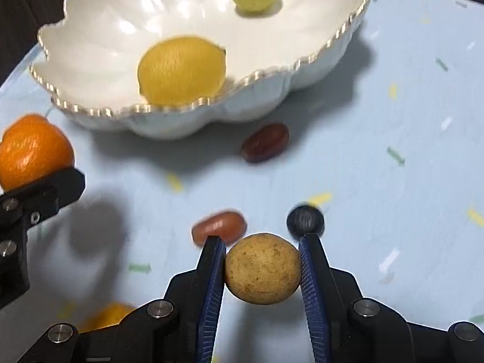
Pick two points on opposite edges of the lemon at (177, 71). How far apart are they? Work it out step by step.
Real size ≈ 5.9 cm
Edge pixels: (137, 71), (225, 71)
Size in pixels = 225 - 137 = 88 px
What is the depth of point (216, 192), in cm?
20.8
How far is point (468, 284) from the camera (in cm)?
14.9
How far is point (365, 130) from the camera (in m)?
0.223
